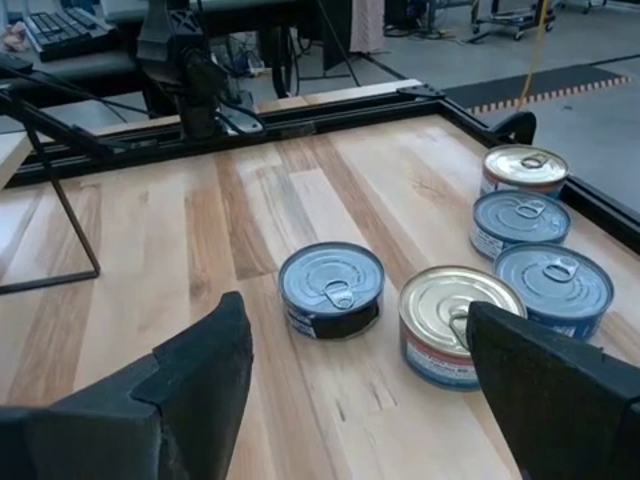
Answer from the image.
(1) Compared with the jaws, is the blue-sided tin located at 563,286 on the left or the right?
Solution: For the blue-sided tin located at 563,286, it's right.
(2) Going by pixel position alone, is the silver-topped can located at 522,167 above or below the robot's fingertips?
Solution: In the image, the silver-topped can located at 522,167 is above the robot's fingertips.
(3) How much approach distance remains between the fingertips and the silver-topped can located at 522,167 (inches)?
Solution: That'd be 14.1 inches.
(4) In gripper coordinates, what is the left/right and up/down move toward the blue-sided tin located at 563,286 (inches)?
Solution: Move 6.7 inches to the right and 3.5 inches down.
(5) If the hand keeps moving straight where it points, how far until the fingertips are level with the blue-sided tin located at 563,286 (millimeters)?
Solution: 196 millimeters from the fingertips.
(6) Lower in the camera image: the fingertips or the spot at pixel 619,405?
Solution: In the camera image, the spot at pixel 619,405 appears lower than the fingertips.
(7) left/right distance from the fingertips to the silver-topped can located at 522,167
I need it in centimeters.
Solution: 19.7 centimeters to the right, approximately.
